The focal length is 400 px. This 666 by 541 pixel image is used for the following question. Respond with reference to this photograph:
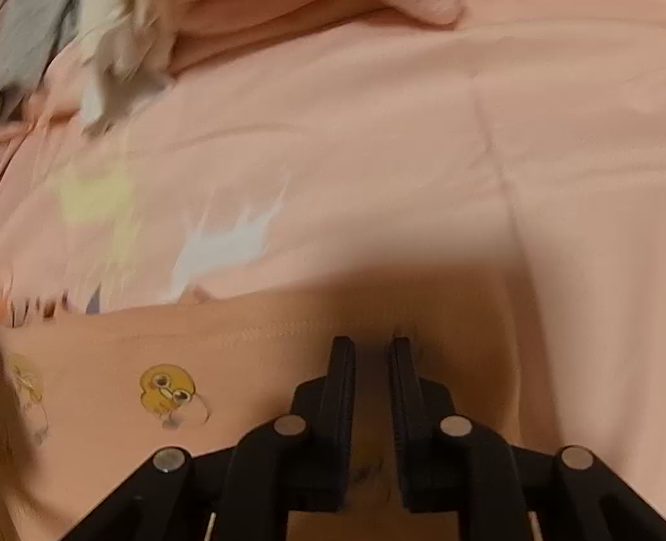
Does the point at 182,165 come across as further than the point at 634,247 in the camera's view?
Yes

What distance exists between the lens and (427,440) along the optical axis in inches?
2.93

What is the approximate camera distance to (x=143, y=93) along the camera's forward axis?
21.5cm

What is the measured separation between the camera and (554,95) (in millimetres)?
145

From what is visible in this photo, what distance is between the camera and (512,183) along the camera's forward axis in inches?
5.53

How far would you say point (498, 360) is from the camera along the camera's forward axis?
0.123 meters

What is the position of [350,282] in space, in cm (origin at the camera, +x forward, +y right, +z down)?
(14.8, 0.7, 0.5)

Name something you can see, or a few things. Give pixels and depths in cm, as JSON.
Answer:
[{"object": "pink bedsheet", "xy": [628, 249], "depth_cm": 11.8}, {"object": "small peach garment", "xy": [243, 364], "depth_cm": 14.6}]

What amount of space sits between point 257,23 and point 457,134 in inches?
5.46

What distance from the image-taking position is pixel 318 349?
141 millimetres

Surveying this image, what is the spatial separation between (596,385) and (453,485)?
0.081 m

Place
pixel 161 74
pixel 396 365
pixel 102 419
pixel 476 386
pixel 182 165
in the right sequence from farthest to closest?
pixel 161 74 > pixel 182 165 > pixel 102 419 > pixel 476 386 > pixel 396 365

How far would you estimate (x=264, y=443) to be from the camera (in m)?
0.072

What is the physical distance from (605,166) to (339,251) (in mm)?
119

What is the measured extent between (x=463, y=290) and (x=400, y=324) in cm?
2.6

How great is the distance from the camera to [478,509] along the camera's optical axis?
52mm

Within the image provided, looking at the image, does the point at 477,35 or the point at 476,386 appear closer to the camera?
the point at 476,386

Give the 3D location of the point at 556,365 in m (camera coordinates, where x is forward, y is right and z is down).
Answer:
(0.116, 0.075, 0.034)
